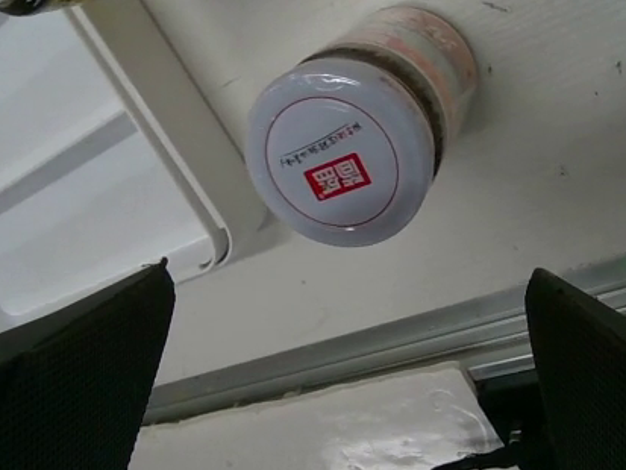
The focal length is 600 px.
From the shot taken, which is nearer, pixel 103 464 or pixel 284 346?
pixel 103 464

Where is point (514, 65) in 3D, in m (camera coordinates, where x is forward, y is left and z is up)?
(0.237, -0.083, 0.070)

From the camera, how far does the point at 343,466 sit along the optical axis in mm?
411

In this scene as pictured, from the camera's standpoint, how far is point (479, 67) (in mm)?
243

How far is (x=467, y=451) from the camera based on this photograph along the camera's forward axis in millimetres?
357

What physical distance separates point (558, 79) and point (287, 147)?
12.4 centimetres

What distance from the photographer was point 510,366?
0.318 metres

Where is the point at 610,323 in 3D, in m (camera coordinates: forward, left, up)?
(0.101, -0.052, -0.016)

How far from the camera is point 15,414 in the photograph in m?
0.090

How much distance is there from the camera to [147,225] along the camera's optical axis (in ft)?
1.180

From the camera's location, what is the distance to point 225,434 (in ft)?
1.456

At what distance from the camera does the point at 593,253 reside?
0.266 m

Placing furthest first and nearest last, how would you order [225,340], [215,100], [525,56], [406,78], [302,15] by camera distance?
1. [225,340]
2. [215,100]
3. [302,15]
4. [525,56]
5. [406,78]

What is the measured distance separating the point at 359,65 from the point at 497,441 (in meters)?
0.262

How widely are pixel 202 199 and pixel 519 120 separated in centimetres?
14.8

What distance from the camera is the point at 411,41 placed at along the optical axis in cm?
19.8

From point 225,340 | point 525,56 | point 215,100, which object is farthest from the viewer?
point 225,340

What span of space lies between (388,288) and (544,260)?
86 millimetres

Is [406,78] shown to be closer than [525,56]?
Yes

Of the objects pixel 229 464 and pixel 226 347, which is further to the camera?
pixel 229 464

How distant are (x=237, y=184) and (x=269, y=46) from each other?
2.75 inches

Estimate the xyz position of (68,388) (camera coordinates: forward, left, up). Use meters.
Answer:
(0.104, 0.040, -0.026)

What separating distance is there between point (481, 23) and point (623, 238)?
4.57 inches
